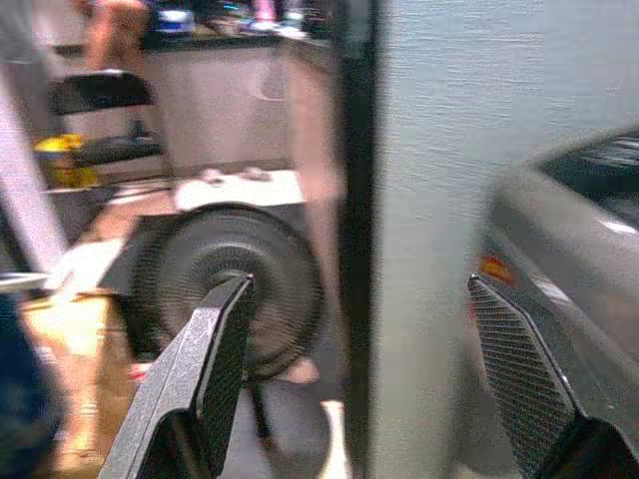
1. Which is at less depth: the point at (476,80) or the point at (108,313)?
point at (476,80)
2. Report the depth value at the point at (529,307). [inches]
3.4
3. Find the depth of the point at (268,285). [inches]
26.9
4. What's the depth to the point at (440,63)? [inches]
14.6
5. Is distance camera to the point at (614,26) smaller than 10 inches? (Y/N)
N.
